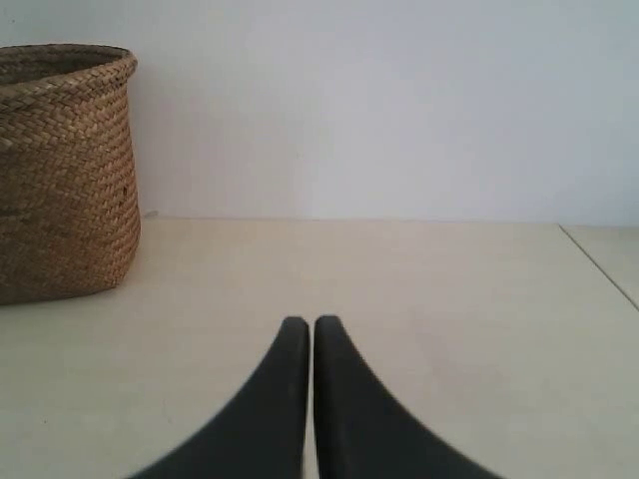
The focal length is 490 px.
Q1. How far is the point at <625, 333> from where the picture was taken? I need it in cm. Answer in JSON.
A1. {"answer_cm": 49.9}

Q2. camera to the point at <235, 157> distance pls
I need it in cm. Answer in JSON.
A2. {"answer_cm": 66.7}

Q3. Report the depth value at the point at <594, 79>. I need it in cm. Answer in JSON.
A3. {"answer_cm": 61.1}

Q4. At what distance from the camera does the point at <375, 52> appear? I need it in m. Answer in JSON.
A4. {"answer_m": 0.598}

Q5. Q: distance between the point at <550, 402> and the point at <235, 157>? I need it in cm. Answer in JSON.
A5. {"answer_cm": 46.1}

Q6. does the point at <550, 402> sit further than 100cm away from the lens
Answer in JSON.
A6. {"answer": false}

